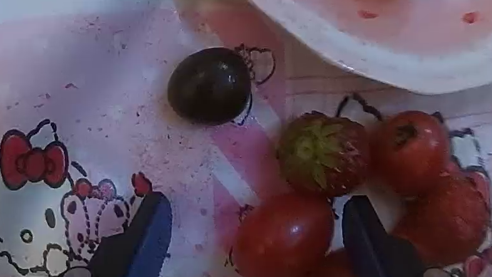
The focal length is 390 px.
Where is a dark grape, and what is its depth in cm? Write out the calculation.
Location: (210, 86)
Edges: (167, 86), (253, 86)
Size in the image = 253 - 167 = 86 px
Physical size ~ 2.6 cm
Depth = focal length * physical size / size in the image = 390 * 2.6 / 86 = 11.8 cm
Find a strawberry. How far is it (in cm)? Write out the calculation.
Location: (322, 155)
Edges: (275, 145), (367, 164)
Size in the image = sqrt((367 - 275)**2 + (164 - 145)**2) = 94 px
Physical size ~ 3.0 cm
Depth = focal length * physical size / size in the image = 390 * 3.0 / 94 = 12.4 cm
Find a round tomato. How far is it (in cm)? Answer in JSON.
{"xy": [410, 151], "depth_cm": 12.2}
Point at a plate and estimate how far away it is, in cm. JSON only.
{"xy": [491, 73], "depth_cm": 13.2}
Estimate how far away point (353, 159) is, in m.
0.118
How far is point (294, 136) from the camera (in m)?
0.120
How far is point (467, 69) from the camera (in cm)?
13.1
